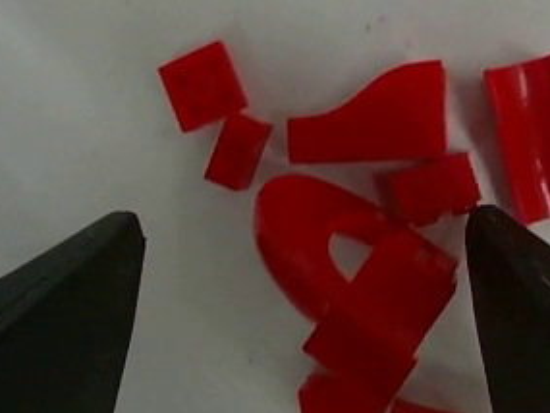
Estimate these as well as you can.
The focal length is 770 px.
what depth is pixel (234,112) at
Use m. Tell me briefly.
Pixel (234,112) is at a depth of 0.166 metres.
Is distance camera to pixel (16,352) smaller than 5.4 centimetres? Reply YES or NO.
NO
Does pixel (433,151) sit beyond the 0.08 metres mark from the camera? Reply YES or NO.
YES
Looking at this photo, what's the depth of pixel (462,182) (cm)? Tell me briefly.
The distance between the lens and pixel (462,182) is 15.2 centimetres.
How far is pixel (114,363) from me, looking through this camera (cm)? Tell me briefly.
In camera coordinates, pixel (114,363) has a depth of 13.4 centimetres.
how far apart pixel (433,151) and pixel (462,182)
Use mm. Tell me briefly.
The distance from pixel (433,151) to pixel (462,182) is 10 millimetres.
